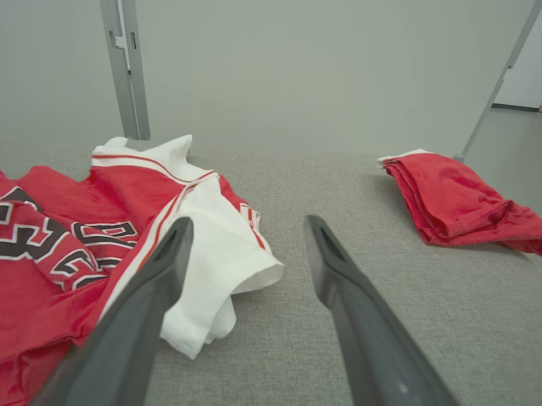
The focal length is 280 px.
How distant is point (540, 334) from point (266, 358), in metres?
About 0.227 m.
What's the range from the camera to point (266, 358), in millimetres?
About 182 mm.
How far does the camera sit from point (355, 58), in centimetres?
About 73.1 cm.
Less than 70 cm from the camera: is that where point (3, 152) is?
Yes.
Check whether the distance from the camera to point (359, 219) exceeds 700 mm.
No.
